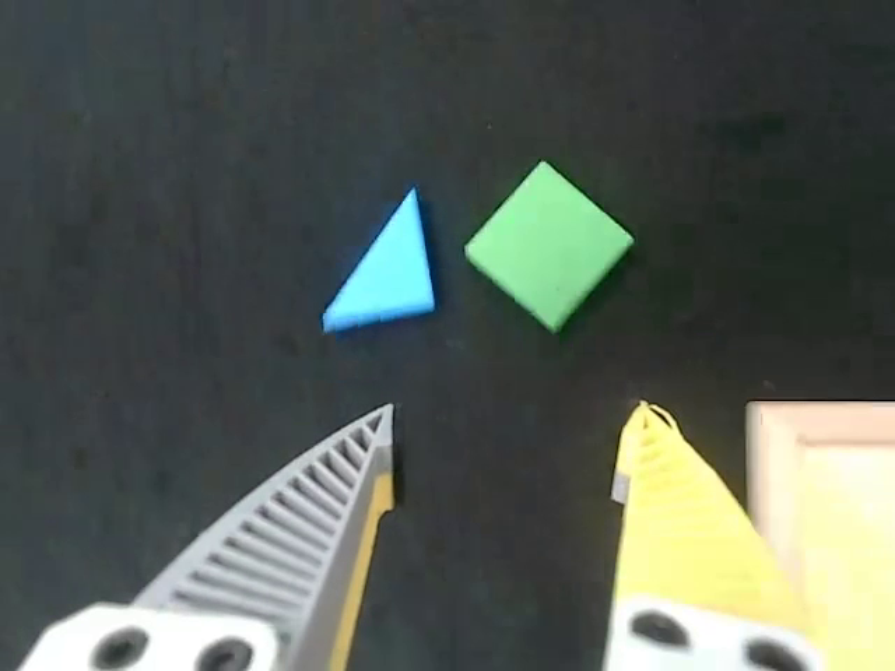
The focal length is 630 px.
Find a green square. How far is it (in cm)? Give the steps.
Location: (548, 243)
Edge pixels: (501, 206), (595, 286)
Size in pixels = √((595 − 501)² + (286 − 206)²) = 123 px
Actual size ≈ 3.5 cm
Depth = focal length × actual size / size in pixels = 630 × 3.5 / 123 = 17.9 cm
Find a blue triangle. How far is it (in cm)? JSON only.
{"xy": [389, 285], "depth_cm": 18.4}
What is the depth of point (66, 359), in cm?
20.1
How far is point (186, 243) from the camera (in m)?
0.197
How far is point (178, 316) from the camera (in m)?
0.198
